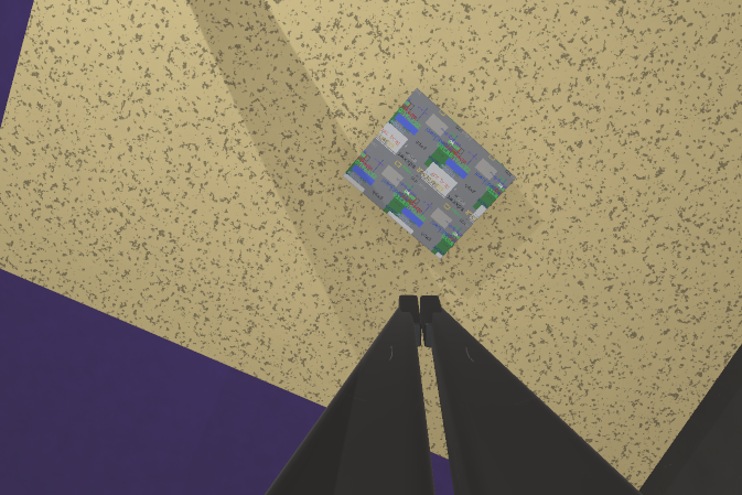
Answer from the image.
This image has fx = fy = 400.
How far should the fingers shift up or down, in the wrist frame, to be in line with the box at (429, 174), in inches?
Up 1.0 inches
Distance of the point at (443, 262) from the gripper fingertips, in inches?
13.1 inches
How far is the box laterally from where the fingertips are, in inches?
Right 1.1 inches
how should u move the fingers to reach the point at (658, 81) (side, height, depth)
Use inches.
Right 11.0 inches, then up 5.0 inches, then forward 12.4 inches
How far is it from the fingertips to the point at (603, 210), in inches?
15.5 inches
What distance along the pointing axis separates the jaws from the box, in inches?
10.9 inches
